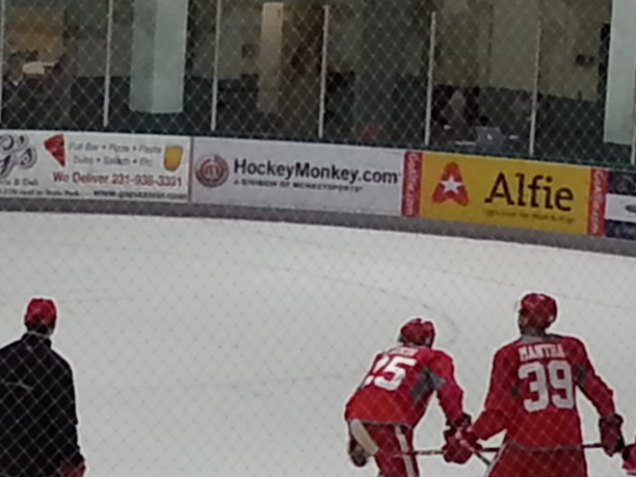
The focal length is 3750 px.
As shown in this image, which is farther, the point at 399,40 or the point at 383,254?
the point at 399,40

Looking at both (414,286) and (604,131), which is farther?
(604,131)

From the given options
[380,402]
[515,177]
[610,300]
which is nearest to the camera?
[380,402]

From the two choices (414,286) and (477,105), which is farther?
(477,105)

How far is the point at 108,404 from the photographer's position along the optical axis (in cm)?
1781

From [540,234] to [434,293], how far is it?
14.9 feet

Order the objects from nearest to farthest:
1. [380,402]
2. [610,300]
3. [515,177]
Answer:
1. [380,402]
2. [610,300]
3. [515,177]

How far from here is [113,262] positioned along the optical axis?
2461cm

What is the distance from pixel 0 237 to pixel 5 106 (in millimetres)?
3221

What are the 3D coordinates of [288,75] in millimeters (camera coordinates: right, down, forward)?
(-242, -1335, 30701)

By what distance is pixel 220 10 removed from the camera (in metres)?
30.2

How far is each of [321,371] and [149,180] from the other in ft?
32.9

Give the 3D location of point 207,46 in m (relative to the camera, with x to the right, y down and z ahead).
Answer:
(-0.95, -1.65, 32.24)

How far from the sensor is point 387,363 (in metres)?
14.0

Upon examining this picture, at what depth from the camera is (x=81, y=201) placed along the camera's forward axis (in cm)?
2910

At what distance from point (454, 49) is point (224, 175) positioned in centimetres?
512

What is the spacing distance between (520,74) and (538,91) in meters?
2.00

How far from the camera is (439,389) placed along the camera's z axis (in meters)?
13.7

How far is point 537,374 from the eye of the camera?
13.0 meters

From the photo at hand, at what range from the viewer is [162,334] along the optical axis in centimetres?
2077

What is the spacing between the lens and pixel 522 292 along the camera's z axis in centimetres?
2460

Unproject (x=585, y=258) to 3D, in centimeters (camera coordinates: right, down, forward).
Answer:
(196, 14, 2747)

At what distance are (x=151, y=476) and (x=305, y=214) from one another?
13.8 m
